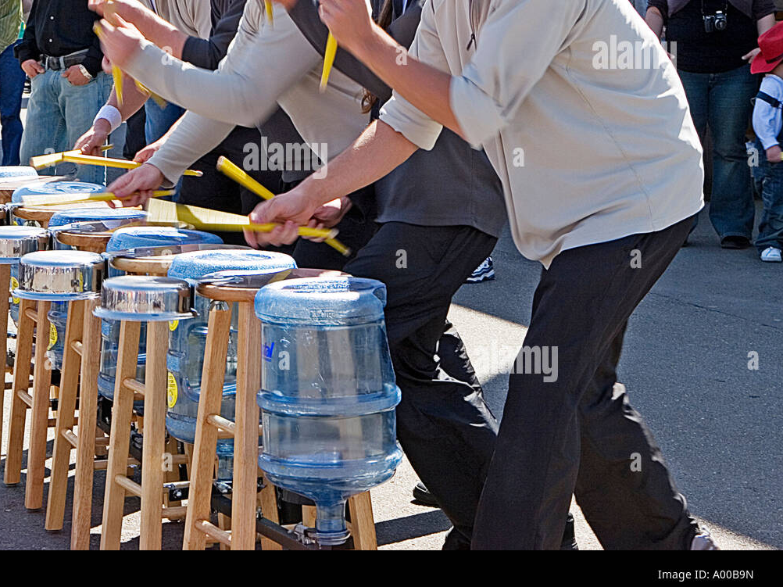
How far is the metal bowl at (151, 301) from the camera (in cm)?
350.8
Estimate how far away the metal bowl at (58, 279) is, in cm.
398.2
